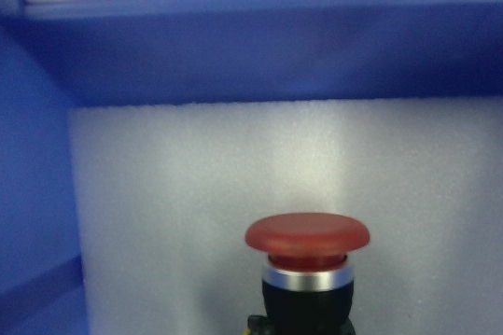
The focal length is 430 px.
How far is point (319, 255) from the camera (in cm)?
12.7
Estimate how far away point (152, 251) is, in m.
0.160
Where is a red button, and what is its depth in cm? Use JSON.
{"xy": [300, 242], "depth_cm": 12.8}
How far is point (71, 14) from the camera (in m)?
0.114
